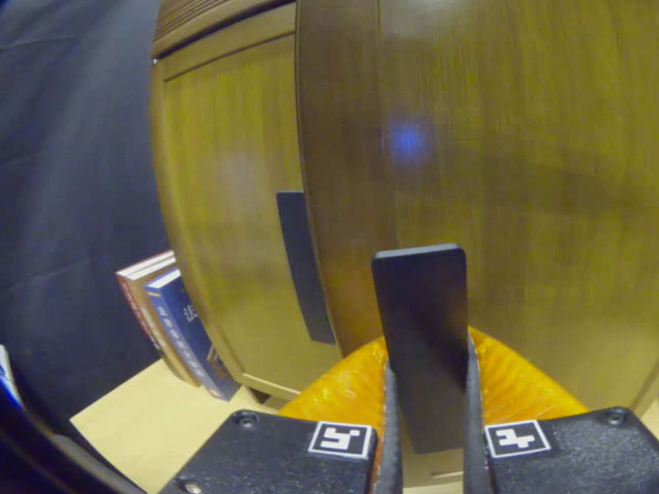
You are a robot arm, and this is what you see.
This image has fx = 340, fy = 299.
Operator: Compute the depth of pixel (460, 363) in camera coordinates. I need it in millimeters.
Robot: 108 mm
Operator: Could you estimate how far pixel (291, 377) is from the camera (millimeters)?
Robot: 407 mm
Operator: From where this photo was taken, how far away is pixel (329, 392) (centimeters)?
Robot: 10.1 cm
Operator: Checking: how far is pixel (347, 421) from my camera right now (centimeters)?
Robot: 8.5 cm
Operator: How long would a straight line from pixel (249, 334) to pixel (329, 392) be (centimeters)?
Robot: 32.0 cm
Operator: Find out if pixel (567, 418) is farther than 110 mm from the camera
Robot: no
